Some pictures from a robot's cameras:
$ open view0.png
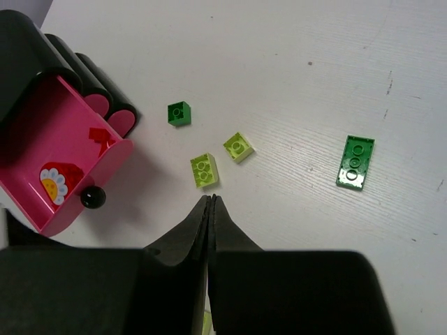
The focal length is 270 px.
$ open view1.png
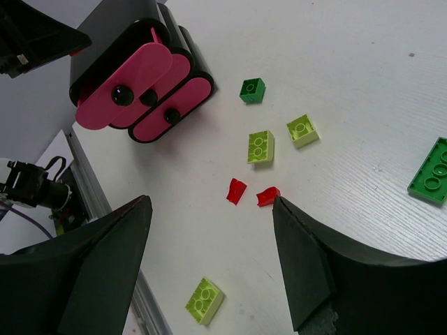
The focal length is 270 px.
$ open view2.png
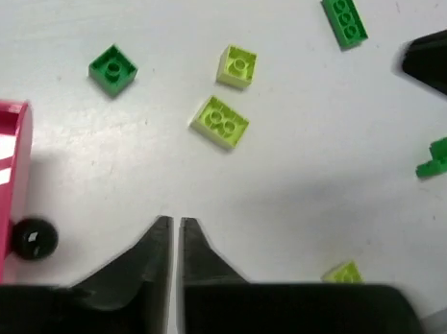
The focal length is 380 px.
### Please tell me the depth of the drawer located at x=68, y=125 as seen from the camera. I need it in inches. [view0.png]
15.0

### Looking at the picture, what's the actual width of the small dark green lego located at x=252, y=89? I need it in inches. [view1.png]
1.6

